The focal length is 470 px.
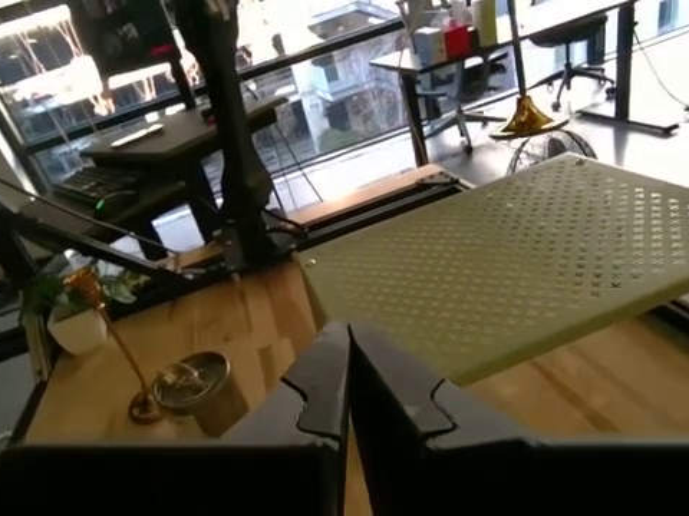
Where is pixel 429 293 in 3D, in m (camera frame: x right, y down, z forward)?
(0.065, 0.027, 0.367)

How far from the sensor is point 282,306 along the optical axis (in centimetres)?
68.0

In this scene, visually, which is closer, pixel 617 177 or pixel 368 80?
pixel 617 177

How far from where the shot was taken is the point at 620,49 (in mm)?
2986

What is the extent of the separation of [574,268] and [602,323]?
2.18 inches

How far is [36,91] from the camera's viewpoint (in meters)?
3.20

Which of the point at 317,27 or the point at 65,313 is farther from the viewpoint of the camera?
the point at 317,27

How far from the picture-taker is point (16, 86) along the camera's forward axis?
124.00 inches

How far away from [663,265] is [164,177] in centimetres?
115.1

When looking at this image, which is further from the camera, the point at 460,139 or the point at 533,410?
the point at 460,139

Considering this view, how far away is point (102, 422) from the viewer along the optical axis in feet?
1.81

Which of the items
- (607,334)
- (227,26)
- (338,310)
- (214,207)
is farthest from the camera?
(214,207)

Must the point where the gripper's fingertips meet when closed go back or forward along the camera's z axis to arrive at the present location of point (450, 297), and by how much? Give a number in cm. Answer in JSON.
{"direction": "forward", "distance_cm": 24.6}

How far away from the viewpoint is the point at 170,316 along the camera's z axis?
0.73m

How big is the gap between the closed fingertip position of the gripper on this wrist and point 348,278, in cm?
30.4

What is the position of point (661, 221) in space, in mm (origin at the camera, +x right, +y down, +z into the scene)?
(241, -28, 373)

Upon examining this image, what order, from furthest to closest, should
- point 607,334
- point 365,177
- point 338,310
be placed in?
point 365,177 → point 607,334 → point 338,310

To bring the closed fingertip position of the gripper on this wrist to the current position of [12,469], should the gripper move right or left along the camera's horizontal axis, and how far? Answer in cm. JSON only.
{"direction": "left", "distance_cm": 2.7}

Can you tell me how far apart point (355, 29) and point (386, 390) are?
3779 mm

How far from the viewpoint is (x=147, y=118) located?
3434 millimetres

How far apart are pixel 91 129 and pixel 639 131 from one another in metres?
3.77

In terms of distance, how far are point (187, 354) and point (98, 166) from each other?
1.10 m

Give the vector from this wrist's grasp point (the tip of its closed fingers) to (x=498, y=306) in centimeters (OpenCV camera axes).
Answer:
(10.5, 1.5, 22.5)

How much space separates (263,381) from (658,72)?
4.37m

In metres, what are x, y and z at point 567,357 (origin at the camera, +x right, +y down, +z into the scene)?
(0.220, 0.099, 0.478)

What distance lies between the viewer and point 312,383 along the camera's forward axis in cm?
7.3

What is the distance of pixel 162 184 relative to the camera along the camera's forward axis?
1.19 m
